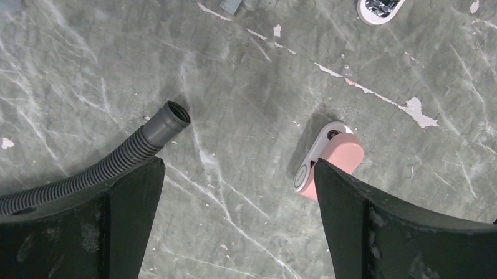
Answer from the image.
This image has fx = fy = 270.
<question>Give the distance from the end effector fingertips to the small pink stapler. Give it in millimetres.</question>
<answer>79 mm.</answer>
